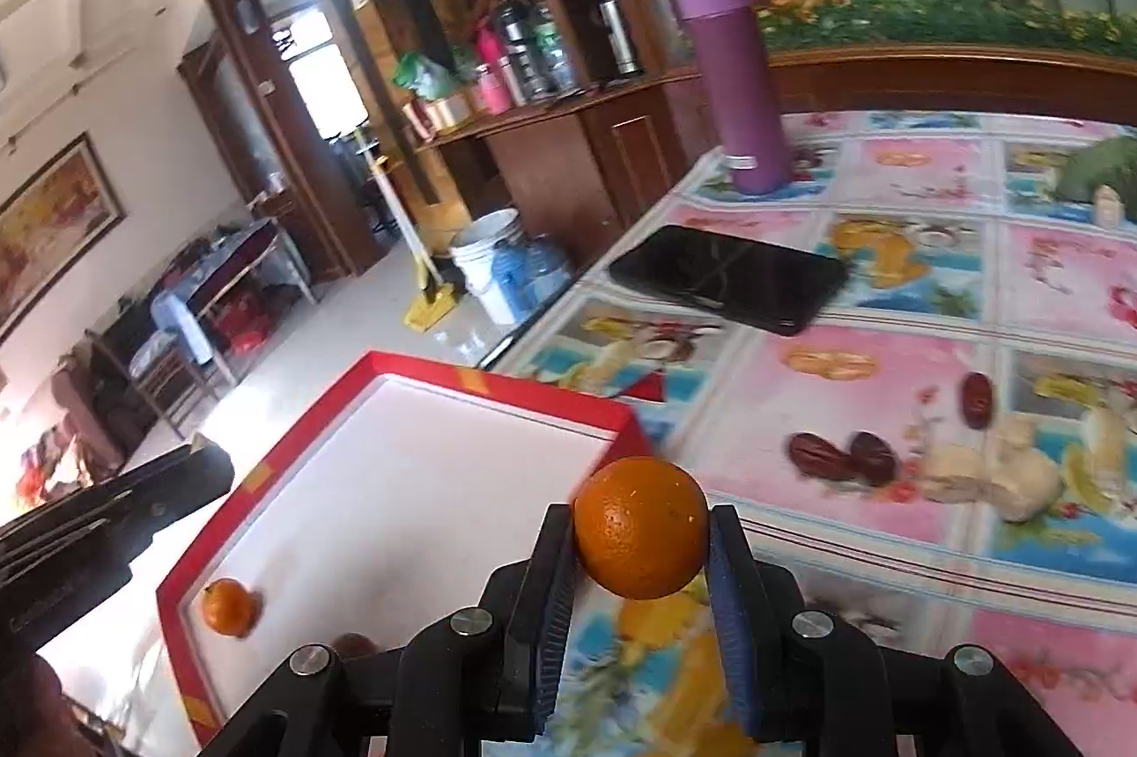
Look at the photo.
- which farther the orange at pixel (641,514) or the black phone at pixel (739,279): The black phone
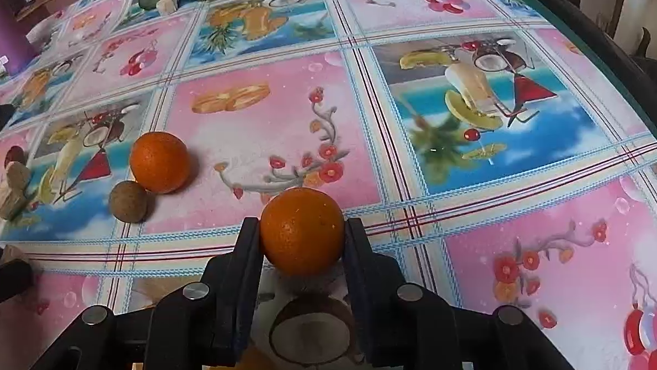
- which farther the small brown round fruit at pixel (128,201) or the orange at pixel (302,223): The small brown round fruit
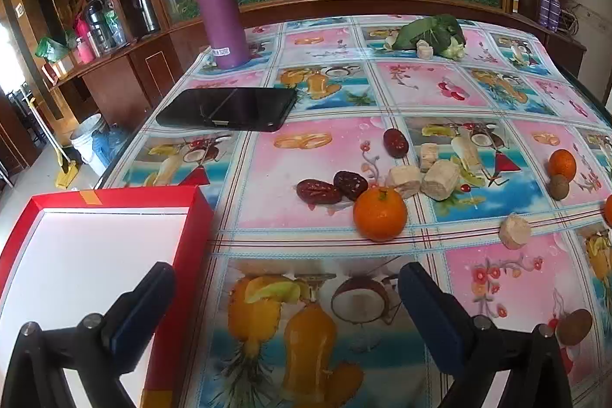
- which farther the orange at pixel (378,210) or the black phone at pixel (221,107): The black phone
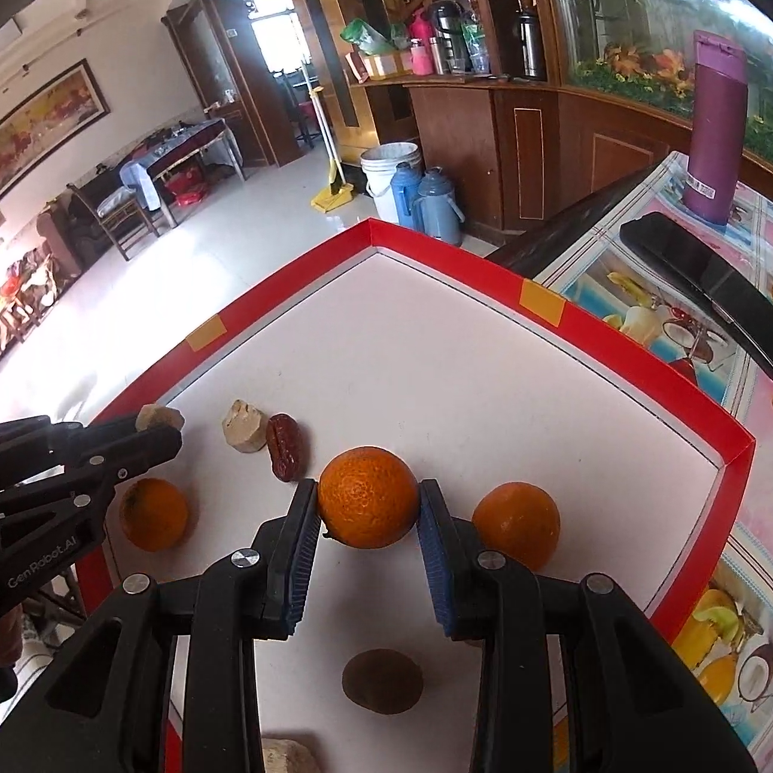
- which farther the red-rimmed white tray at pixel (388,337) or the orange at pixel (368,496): The red-rimmed white tray
